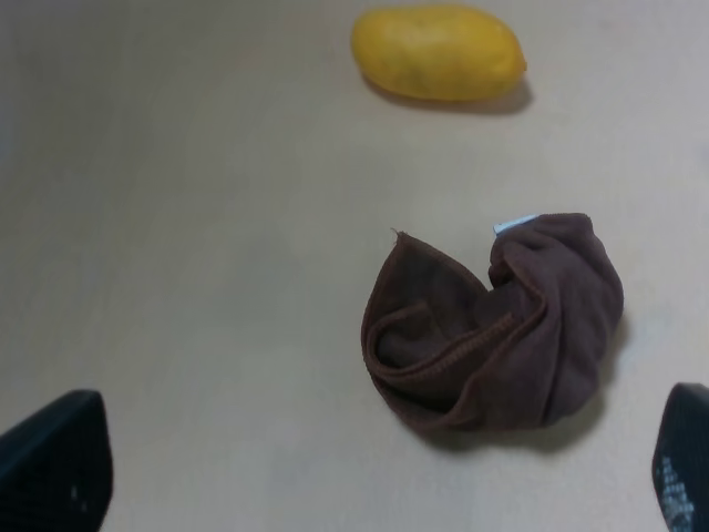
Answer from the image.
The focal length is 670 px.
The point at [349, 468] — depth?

34.7 centimetres

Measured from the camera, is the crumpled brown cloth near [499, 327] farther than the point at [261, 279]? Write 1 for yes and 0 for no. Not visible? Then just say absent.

0

